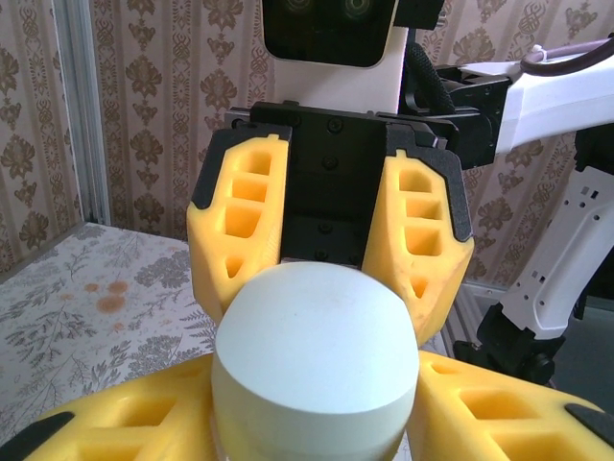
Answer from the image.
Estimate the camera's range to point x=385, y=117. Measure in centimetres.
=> about 14.8 centimetres
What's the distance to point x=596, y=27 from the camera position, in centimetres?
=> about 57.9 centimetres
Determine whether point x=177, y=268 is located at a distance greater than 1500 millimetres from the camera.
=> no
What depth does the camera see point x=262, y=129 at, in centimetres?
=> about 13.1 centimetres
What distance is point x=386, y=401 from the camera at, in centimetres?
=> about 5.9 centimetres
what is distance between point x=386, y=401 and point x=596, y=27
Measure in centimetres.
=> about 76.0 centimetres
